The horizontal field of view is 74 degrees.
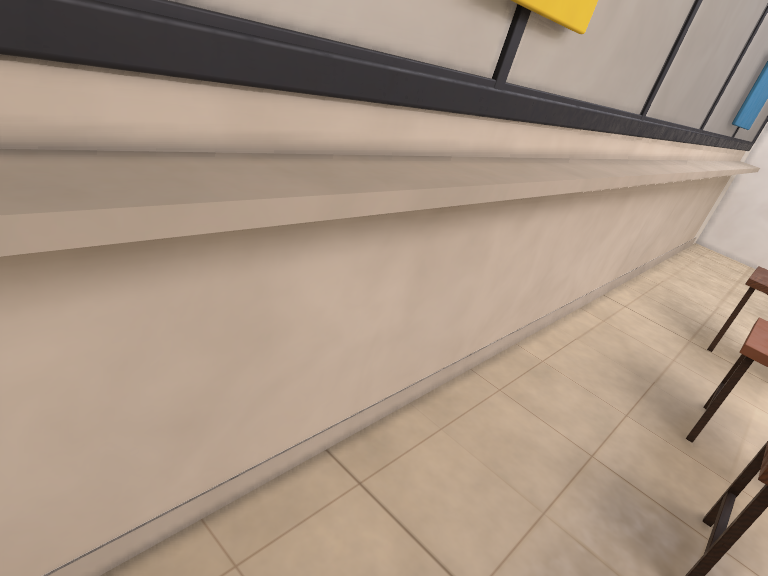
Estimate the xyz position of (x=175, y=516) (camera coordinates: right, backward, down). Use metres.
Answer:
(-0.461, -1.128, 0.505)

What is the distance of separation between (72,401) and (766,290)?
3.13m

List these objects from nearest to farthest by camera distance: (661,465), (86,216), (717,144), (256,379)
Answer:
(86,216) < (256,379) < (661,465) < (717,144)

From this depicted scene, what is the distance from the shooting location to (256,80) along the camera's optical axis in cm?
72.5

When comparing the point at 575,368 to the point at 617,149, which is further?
the point at 575,368

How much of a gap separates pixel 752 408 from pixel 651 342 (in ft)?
1.78

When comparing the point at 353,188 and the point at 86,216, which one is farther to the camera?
the point at 353,188

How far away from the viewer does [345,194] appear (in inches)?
29.55

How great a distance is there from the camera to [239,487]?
1.26 metres

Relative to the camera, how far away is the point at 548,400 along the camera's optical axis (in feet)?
6.70

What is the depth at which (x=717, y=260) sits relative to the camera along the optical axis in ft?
16.23

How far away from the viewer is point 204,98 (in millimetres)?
700

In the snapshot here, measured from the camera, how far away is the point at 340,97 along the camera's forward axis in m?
0.86

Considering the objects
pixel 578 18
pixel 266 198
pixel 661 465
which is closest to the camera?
pixel 266 198

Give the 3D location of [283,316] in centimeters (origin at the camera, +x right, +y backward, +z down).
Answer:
(-20.8, -105.7, 5.9)

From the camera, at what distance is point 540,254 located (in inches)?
79.43

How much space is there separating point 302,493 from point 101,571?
475 mm

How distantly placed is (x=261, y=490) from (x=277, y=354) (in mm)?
444

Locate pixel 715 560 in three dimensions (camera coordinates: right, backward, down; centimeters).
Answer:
(86.1, -132.5, 70.8)

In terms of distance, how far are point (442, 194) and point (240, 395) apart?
594mm

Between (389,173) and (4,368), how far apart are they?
2.138ft

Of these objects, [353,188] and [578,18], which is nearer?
[353,188]

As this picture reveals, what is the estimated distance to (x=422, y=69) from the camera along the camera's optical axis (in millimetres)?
971
